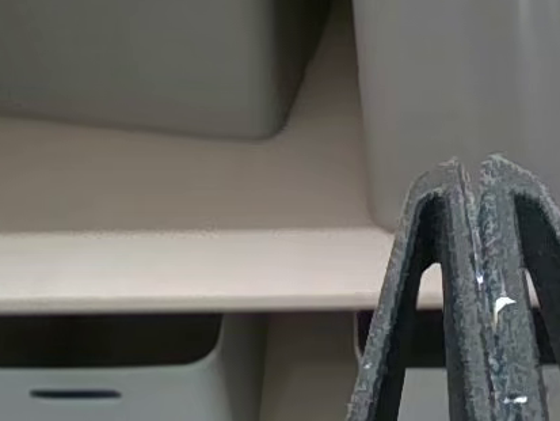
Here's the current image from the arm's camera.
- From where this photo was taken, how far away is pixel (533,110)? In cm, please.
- 58.2 cm
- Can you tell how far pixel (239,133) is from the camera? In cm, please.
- 78.5 cm
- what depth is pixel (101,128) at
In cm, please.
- 81.9 cm
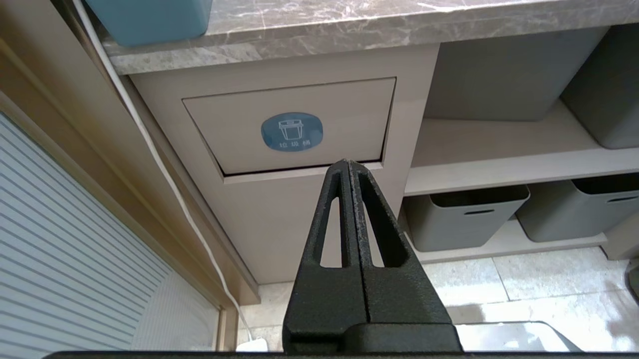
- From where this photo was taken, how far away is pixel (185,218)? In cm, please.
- 63.2 cm
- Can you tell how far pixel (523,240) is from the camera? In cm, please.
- 107.9 cm
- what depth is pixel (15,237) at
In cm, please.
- 34.9 cm
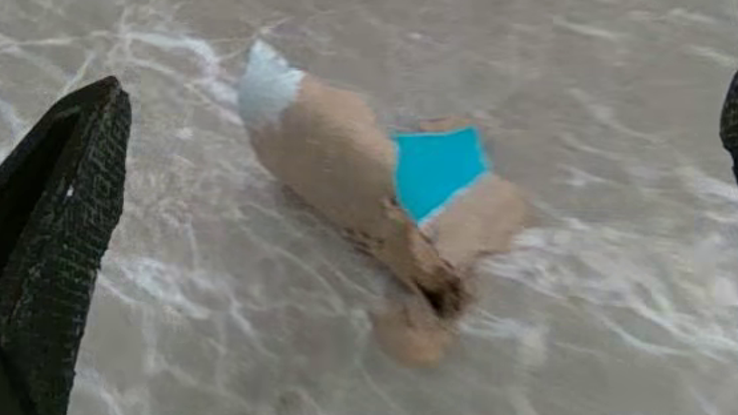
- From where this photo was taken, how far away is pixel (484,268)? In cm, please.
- 23.0 cm
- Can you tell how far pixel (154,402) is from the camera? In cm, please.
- 20.5 cm
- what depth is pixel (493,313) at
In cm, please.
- 22.3 cm
